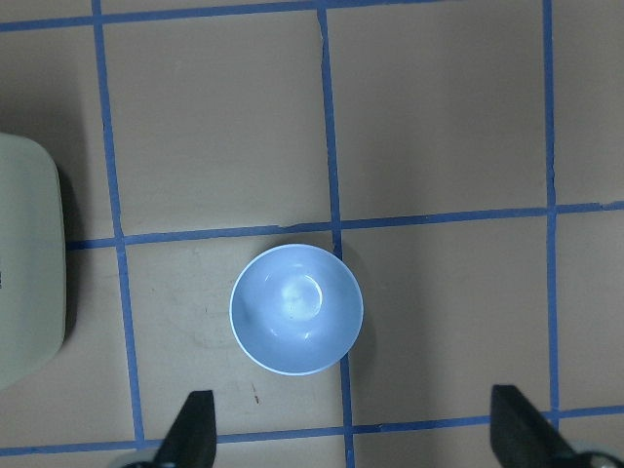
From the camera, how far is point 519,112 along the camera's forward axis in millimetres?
496

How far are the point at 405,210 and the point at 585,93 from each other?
0.23 metres

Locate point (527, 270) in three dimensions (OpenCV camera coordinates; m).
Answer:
(0.236, 0.043, 0.517)

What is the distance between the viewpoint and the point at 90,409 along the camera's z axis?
528mm

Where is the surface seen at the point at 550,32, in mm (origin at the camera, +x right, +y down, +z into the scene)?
(246, -214, 486)

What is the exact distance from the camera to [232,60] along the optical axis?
48.5 centimetres

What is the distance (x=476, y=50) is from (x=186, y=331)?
0.44 meters

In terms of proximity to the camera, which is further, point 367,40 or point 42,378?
point 42,378

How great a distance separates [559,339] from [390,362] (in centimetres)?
19.7

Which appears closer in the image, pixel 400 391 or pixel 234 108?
pixel 234 108

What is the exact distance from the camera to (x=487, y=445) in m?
0.54

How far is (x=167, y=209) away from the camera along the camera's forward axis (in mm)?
503

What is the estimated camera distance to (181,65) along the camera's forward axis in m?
0.48

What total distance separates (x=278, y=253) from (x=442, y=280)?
18.8cm

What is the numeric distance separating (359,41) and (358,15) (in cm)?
2.7

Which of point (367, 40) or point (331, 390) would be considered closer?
point (367, 40)

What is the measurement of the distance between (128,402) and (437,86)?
1.634ft

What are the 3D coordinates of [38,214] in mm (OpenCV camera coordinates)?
(-273, -18, 441)

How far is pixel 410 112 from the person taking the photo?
0.49m

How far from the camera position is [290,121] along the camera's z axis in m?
0.49

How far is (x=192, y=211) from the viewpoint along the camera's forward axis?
505 millimetres
